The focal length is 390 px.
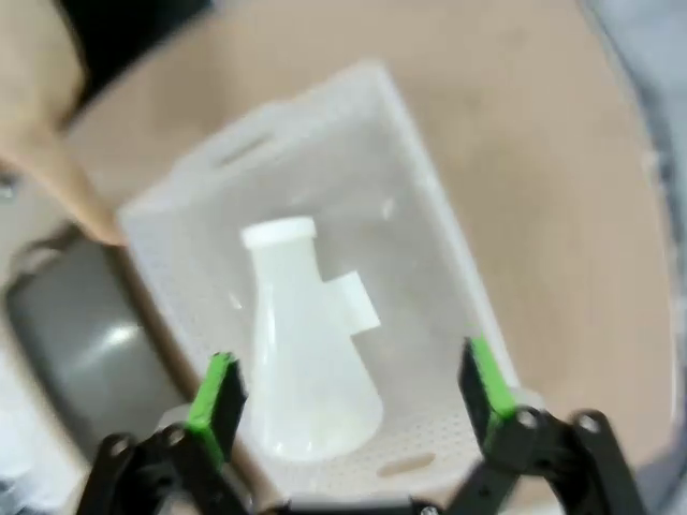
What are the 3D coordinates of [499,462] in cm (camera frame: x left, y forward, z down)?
(-3.5, 7.5, 4.4)

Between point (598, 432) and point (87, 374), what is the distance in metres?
0.514

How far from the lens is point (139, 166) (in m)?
0.325

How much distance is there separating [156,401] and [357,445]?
0.254 metres

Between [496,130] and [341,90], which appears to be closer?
[341,90]

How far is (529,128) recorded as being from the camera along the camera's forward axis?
0.850 ft

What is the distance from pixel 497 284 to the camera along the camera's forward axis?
0.963 feet

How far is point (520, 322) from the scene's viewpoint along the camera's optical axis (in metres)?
0.297

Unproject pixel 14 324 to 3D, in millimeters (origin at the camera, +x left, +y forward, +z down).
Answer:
(457, 397, 80)

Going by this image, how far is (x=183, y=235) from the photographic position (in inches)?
12.03

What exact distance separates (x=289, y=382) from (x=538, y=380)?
0.215 m

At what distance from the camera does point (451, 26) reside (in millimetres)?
249

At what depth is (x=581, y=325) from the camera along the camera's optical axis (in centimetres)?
28.8

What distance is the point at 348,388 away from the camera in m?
0.281

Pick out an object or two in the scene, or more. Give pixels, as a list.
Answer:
- flask (306, 343)

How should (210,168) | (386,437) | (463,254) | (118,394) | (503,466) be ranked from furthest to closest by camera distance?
1. (118,394)
2. (386,437)
3. (463,254)
4. (210,168)
5. (503,466)

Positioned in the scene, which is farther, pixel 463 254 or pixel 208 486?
pixel 463 254

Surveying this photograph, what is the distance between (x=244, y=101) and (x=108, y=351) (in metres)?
0.311
